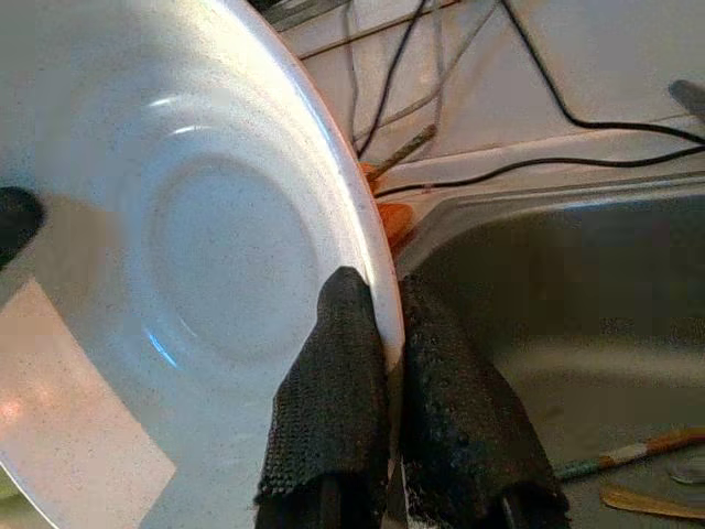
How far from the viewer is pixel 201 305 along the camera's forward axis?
0.486ft

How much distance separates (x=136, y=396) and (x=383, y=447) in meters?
0.129

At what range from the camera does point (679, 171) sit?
0.381 metres

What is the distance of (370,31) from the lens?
1.618ft

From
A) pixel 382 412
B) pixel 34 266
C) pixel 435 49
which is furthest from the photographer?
pixel 435 49

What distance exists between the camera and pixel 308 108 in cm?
6.9

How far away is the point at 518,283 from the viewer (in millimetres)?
417

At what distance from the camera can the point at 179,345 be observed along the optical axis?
0.155 meters

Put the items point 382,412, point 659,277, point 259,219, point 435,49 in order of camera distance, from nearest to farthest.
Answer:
point 382,412 → point 259,219 → point 659,277 → point 435,49

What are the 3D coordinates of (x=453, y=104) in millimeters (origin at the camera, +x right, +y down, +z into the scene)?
(111, -169, 487)

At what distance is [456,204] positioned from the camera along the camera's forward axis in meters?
0.459

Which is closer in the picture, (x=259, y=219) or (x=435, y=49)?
(x=259, y=219)

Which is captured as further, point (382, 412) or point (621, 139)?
point (621, 139)

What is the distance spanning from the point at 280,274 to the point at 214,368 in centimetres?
4.8

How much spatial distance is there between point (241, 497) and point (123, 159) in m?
0.113

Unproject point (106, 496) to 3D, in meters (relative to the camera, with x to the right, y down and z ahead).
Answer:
(-0.082, 0.080, 0.145)

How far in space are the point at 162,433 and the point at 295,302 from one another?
0.074 m

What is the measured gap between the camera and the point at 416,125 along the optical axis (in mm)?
514

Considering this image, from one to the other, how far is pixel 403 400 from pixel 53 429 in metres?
0.144

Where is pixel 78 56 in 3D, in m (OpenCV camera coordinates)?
(-0.072, -0.053, 0.116)

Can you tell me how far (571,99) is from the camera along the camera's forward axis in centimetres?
43.6

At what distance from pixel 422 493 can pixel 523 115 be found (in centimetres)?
47.0

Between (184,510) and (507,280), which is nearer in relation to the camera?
(184,510)
